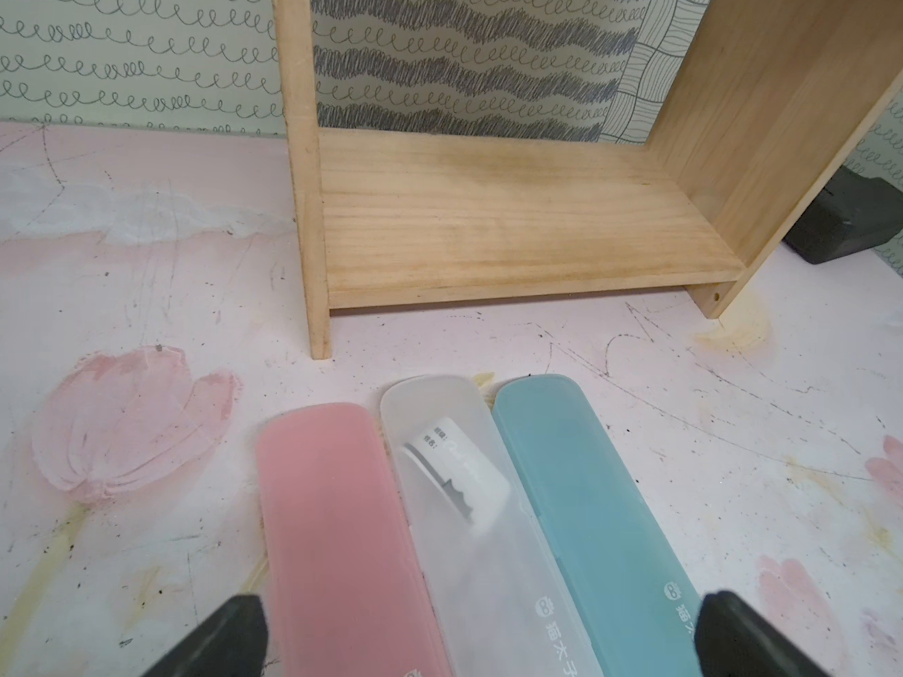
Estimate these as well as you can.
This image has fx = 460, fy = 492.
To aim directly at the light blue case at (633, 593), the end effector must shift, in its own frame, down.
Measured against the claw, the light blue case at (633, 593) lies right.
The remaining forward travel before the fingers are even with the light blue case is 12.1 cm.
